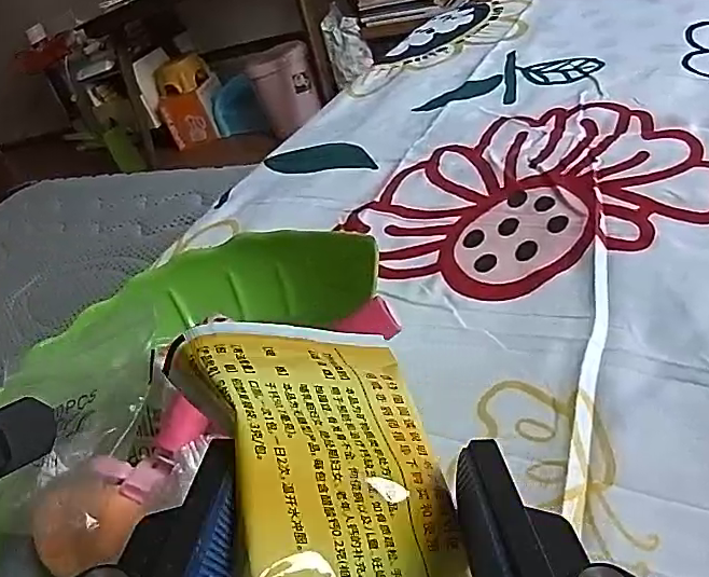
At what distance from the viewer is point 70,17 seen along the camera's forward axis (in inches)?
124.47

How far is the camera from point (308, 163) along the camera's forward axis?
0.440 meters

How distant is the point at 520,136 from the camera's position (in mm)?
362

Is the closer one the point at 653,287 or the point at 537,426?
the point at 537,426

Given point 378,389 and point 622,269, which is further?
point 622,269

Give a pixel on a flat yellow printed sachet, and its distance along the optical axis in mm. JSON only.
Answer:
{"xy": [345, 475], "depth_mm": 112}

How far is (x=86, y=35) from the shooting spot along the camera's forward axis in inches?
104.72

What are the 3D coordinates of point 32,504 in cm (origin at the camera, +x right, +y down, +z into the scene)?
(-12.1, 8.1, 22.0)

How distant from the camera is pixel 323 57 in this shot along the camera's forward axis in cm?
215.6

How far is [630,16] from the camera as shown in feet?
1.453

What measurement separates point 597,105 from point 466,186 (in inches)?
3.90

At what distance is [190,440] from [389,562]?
0.133 m

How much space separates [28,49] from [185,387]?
4.080 meters

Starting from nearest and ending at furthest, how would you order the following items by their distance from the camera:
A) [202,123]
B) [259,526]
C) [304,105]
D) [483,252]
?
1. [259,526]
2. [483,252]
3. [304,105]
4. [202,123]

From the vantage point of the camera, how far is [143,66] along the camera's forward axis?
110.15 inches

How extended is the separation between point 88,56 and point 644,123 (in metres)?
3.133

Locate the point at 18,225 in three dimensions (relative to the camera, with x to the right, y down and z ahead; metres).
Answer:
(-0.936, -0.173, 1.682)

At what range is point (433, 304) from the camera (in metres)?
0.287
